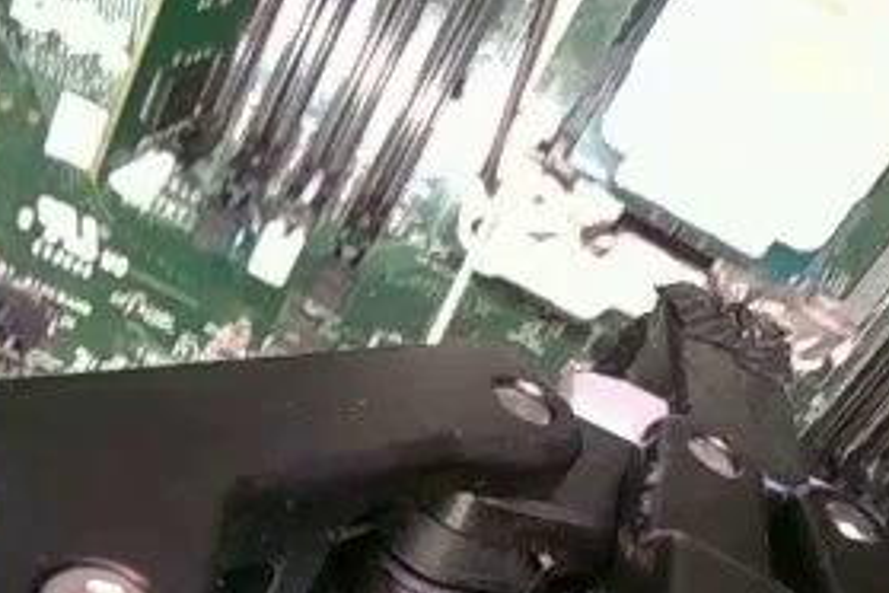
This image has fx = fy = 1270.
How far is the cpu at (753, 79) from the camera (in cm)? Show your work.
Physical span ≈ 4.3 cm
Opposite edges: (660, 17), (885, 168)
Span in the image = √((885 − 660)² + (168 − 17)²) = 271 px
Distance from the camera = focal length × physical span / span in the image = 1270 × 4.3 / 271 = 20.2 cm
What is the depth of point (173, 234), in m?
0.227
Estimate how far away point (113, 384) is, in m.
0.087
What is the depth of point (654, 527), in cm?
10.6
